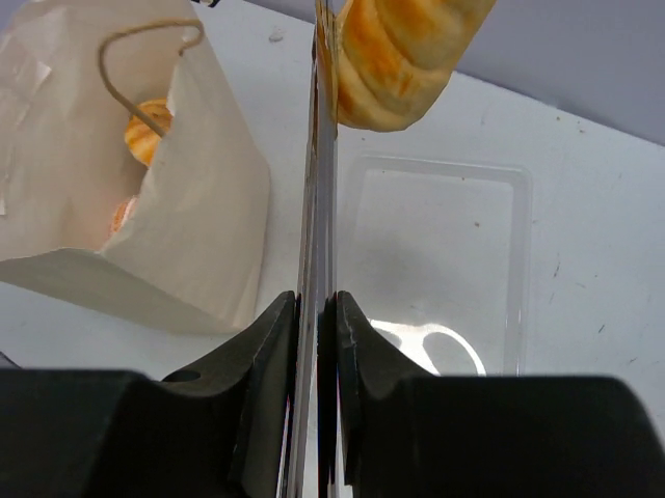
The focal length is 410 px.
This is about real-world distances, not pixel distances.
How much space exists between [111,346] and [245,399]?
58.3 centimetres

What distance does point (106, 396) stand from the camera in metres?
0.033

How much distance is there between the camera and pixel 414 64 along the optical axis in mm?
181

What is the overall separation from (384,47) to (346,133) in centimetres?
44.7

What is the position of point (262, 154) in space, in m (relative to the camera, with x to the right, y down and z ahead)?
(-0.108, -0.155, 0.624)

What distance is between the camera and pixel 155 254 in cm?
29.3

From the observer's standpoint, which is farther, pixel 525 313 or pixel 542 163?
pixel 542 163

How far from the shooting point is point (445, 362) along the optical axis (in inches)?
19.20

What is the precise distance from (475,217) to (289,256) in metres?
0.256

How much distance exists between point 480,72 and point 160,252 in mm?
540

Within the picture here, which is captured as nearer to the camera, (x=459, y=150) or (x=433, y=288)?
(x=433, y=288)

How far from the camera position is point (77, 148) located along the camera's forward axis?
0.412 m

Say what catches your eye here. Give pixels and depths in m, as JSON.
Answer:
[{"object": "croissant", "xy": [400, 50], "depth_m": 0.177}, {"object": "bag", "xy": [197, 218], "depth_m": 0.337}]

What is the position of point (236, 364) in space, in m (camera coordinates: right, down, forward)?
(-0.019, 0.022, 0.081)

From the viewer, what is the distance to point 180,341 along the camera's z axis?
21.44 inches

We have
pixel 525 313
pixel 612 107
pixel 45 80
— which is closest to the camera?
pixel 45 80

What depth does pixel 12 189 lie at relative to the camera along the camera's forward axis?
34.4cm

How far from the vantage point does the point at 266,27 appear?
713 mm
